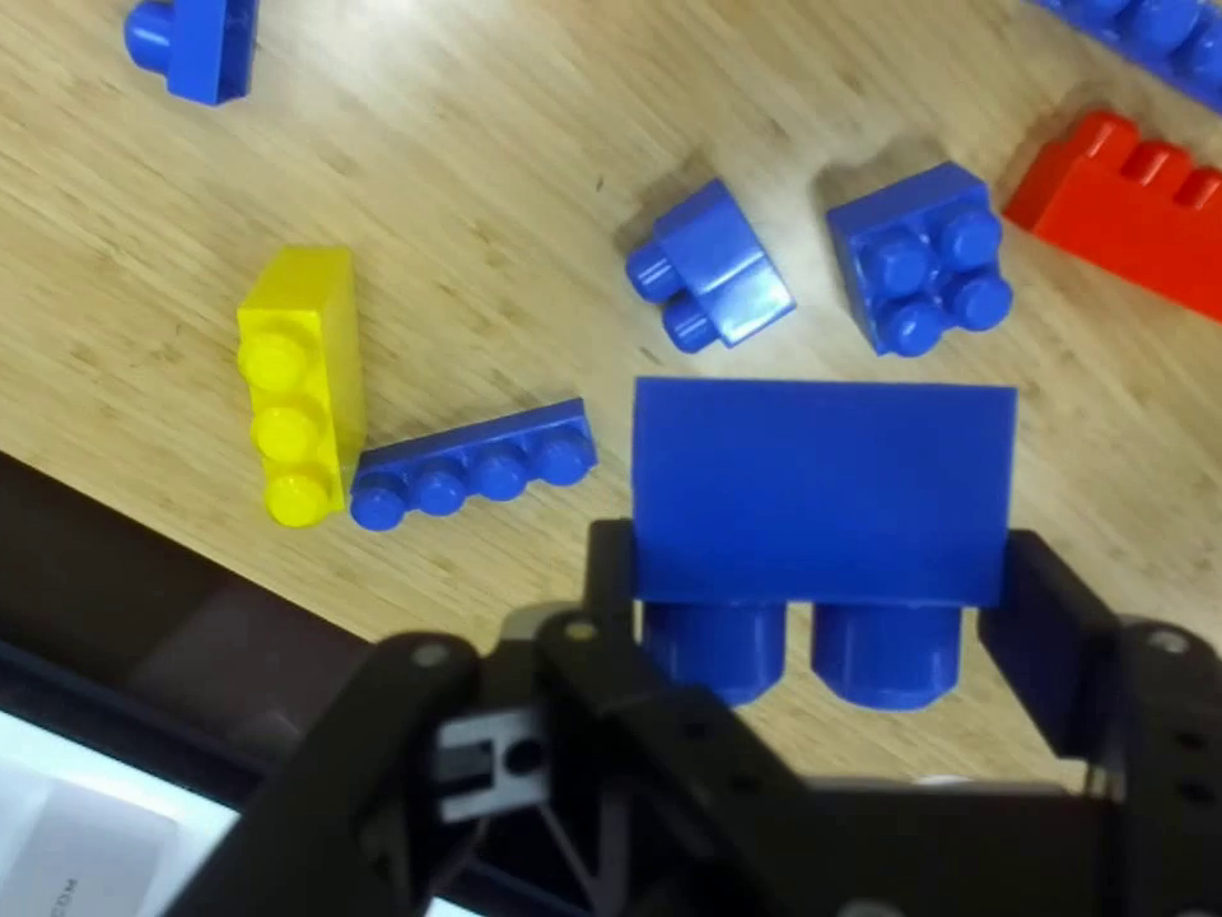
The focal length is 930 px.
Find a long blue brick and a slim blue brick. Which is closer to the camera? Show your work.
Long blue brick: at (1192, 57), depth ≈ 38.9 cm
Slim blue brick: at (475, 457), depth ≈ 47.5 cm
Depths: 38.9 < 47.5
Closer: long blue brick
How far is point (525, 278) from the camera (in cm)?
44.7
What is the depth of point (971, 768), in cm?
68.8
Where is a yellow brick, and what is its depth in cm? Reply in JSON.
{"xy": [297, 387], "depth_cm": 37.4}
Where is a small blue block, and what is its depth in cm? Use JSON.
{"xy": [825, 489], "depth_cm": 14.7}
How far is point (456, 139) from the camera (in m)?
0.41
